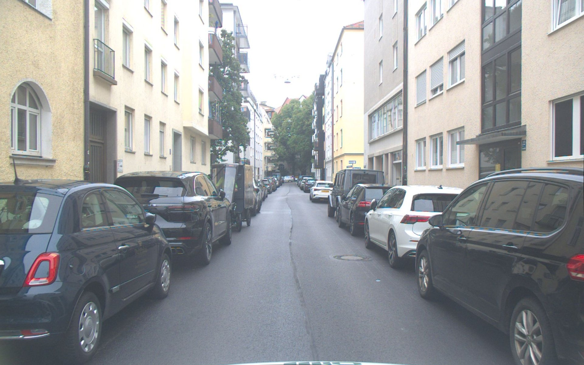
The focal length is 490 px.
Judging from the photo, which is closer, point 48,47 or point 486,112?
point 48,47

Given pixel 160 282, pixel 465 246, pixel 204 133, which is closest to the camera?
pixel 465 246

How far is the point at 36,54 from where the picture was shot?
434 inches

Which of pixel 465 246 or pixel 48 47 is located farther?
pixel 48 47

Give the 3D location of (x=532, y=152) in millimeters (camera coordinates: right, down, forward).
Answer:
(5727, -628, 11921)

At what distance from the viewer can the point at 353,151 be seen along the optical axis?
5203cm

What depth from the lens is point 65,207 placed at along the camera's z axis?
422 cm

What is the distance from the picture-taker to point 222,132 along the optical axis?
122 feet

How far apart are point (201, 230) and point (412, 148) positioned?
54.3 feet

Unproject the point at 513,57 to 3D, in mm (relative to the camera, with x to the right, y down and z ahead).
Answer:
(6314, -3374, 14294)

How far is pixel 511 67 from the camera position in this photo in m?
15.1

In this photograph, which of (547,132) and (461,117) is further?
(461,117)

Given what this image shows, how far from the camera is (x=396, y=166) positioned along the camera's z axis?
27.6m

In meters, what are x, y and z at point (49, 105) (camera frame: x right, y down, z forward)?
(-5.83, -1.66, 11.56)

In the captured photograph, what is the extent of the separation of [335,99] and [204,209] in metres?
56.3

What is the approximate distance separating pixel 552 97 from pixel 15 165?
38.3 ft

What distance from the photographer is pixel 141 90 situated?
19.1 metres

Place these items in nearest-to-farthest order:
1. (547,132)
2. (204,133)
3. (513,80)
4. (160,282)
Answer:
(160,282) < (547,132) < (513,80) < (204,133)

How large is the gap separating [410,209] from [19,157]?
7.92 metres

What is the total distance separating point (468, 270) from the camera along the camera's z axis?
518 centimetres

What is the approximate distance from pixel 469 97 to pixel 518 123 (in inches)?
139

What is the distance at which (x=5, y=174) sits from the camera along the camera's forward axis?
9.74 meters

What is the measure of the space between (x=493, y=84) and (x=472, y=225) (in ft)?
35.8
